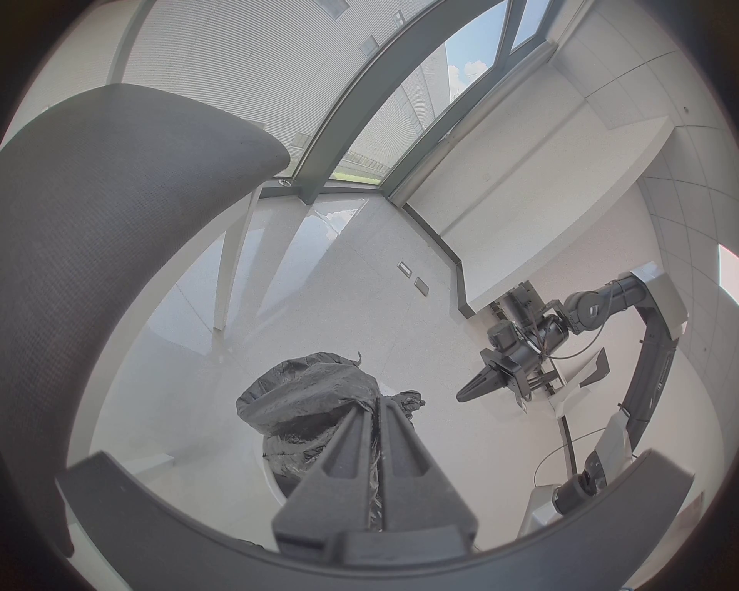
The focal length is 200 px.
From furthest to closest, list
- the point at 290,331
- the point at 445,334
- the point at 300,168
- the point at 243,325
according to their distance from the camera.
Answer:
1. the point at 445,334
2. the point at 300,168
3. the point at 290,331
4. the point at 243,325

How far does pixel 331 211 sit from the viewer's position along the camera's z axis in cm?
112.2

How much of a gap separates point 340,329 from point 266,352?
263 mm

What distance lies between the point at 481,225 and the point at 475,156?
83.2cm

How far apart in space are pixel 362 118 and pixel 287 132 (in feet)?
1.101

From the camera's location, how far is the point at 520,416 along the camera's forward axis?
1.282m

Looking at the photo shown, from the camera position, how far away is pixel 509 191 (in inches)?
72.36

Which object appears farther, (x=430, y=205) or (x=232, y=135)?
(x=430, y=205)

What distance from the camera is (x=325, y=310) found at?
2.242 ft

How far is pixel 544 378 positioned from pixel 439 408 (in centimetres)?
171.0

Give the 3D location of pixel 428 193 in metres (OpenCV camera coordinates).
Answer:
(0.718, -1.265, 2.216)

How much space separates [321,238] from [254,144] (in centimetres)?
79.6

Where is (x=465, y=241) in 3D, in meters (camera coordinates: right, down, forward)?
(1.187, -0.695, 2.290)

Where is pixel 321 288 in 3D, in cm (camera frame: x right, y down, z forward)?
(-18.0, -3.0, 72.8)

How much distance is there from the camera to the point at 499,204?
1944 millimetres

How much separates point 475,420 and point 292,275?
3.669 feet

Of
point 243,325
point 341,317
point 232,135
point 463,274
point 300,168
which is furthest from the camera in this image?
point 463,274

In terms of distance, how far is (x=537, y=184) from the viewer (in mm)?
1662

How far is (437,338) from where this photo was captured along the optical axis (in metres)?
1.073

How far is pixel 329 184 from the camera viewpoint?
1.216 meters

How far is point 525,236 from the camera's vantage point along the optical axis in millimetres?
1445

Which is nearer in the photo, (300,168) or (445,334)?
(300,168)

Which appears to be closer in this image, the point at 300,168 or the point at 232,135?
the point at 232,135
